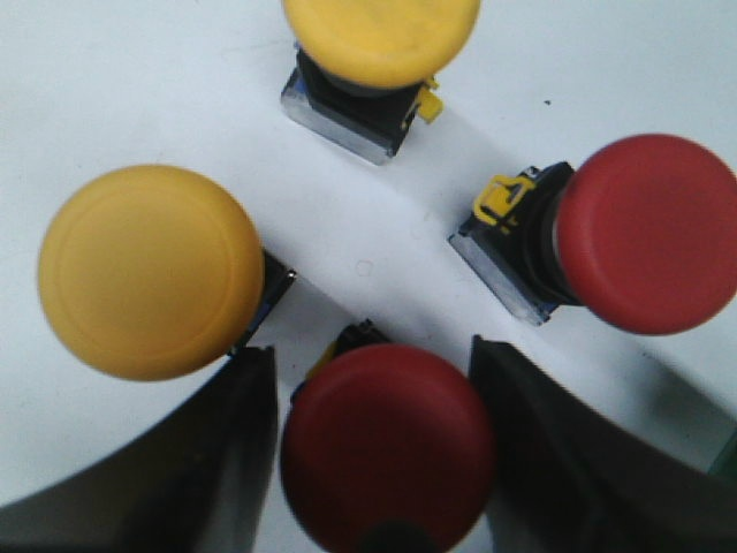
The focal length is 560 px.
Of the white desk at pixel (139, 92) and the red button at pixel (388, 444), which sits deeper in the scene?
The white desk
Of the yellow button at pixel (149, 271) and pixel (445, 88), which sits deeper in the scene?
Pixel (445, 88)
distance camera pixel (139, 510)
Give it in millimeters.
62 millimeters
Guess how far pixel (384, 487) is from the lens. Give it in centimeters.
9.7 centimeters
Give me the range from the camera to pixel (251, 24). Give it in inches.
7.1 inches
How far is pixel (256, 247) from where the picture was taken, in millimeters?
103 millimeters
